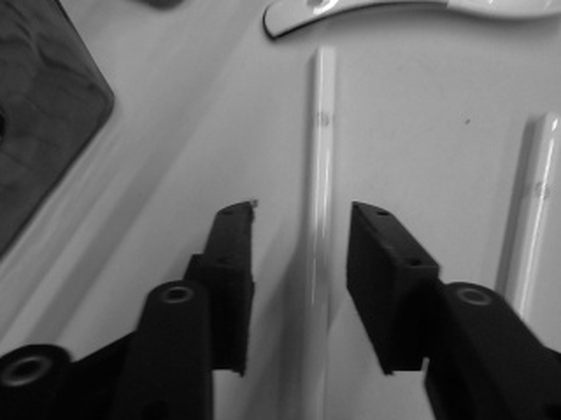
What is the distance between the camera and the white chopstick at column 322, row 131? ~13.8 centimeters
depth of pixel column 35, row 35 ~9.7 centimeters
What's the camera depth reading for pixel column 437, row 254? ~12.5 centimeters
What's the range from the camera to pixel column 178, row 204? ~12.9 centimeters
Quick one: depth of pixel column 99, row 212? ~12.7 centimeters
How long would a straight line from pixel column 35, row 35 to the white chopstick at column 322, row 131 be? ~9.1 centimeters
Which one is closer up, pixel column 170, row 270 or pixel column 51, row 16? Pixel column 51, row 16
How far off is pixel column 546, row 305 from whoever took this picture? ~12.1 centimeters
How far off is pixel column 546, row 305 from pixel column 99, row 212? ~14.8 centimeters
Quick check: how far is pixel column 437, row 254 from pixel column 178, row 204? ~8.7 centimeters
